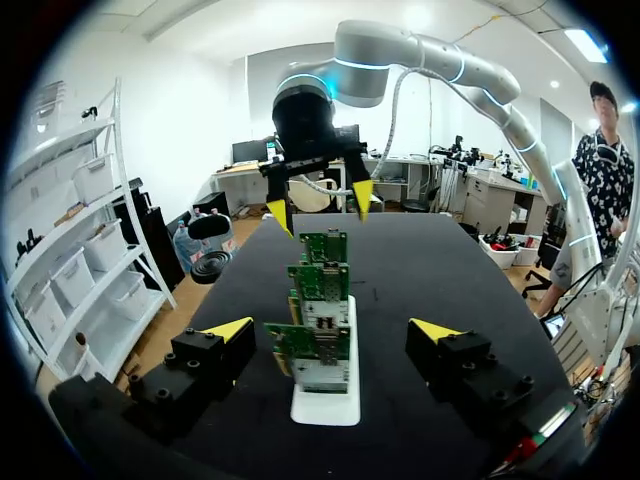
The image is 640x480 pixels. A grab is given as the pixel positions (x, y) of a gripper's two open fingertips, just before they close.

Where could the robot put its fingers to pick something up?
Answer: [[261, 346], [358, 341]]

